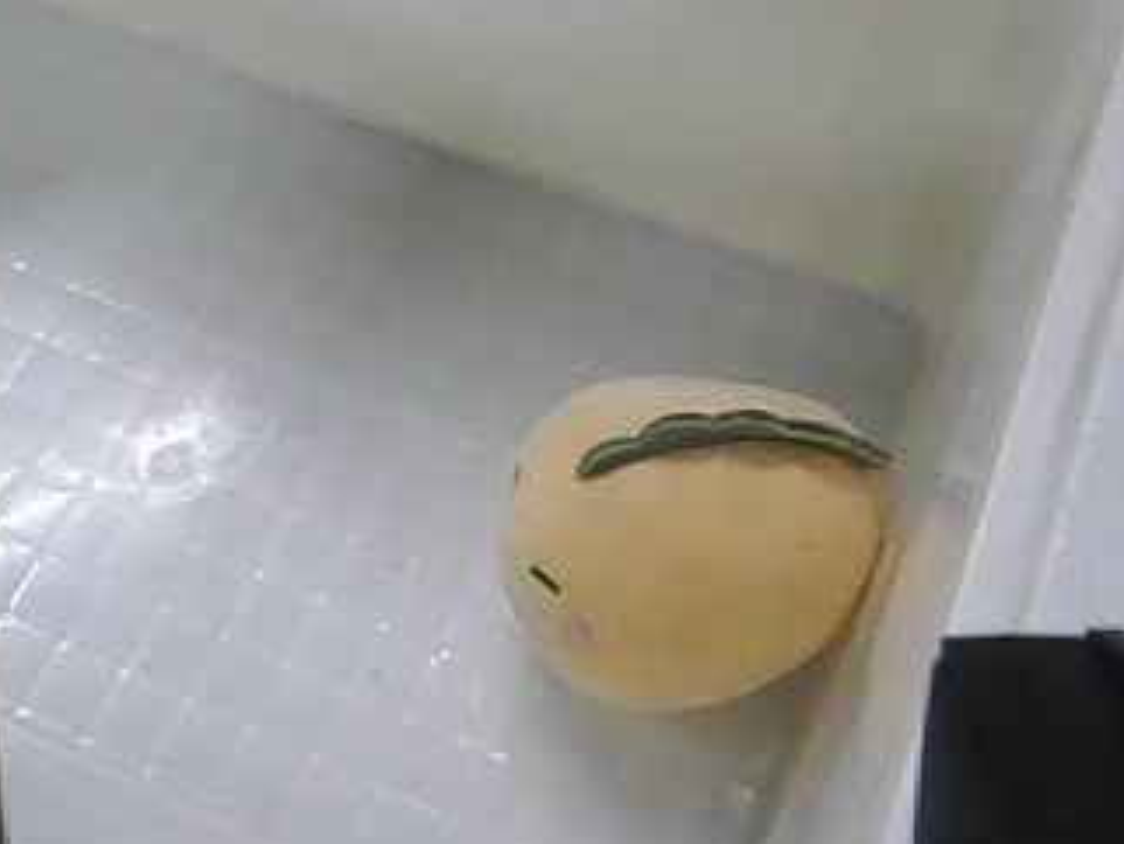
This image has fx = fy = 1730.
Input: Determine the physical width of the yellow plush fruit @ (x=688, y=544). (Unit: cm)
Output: Looks like 7.8 centimetres.
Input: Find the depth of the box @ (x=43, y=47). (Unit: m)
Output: Roughly 0.509 metres from the viewpoint.
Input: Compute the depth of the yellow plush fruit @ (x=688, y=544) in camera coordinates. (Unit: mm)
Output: Its depth is about 357 millimetres.
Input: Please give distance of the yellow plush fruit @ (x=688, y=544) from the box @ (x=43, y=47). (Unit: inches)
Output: My estimate is 10.2 inches.
